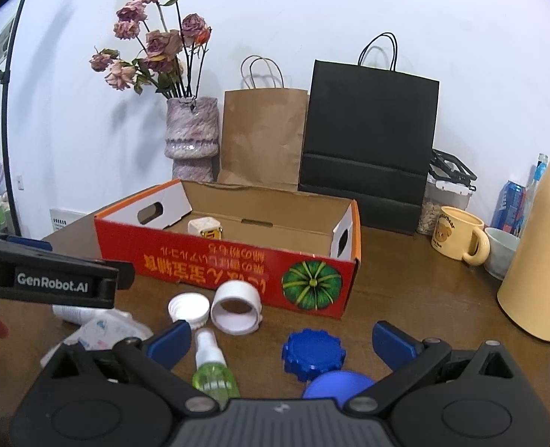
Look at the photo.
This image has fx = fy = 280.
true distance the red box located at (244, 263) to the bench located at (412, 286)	239 mm.
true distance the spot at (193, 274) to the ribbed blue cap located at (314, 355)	163 mm.
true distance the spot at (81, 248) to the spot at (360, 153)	540 mm.
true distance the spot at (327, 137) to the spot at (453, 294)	371 mm.
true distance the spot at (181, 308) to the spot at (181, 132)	469 mm.
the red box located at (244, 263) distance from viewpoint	277 mm.
